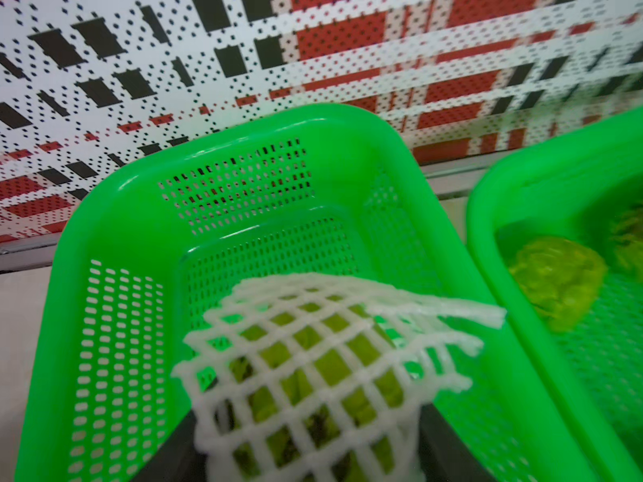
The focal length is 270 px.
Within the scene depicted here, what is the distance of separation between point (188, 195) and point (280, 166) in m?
0.087

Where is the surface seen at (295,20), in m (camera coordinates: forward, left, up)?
(0.189, 0.019, 0.146)

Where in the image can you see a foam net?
(287, 318)

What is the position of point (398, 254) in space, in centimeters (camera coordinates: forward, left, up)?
(21.1, -5.8, -0.9)

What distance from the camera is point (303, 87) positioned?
234 mm

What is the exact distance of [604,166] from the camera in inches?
8.11

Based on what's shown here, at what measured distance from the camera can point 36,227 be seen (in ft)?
1.083

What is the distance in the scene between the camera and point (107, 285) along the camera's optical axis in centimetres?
20.6

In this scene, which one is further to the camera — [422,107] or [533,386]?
[422,107]

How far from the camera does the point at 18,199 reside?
11.18 inches

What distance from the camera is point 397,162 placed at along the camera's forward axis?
194mm

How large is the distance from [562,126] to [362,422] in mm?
407

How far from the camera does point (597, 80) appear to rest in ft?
0.914

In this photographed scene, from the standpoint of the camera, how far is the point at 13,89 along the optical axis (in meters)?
0.191

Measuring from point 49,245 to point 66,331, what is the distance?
0.249 metres

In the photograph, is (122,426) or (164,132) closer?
(122,426)

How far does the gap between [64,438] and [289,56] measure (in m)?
0.277

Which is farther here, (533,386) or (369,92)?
(369,92)

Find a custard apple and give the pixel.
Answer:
(329, 376)
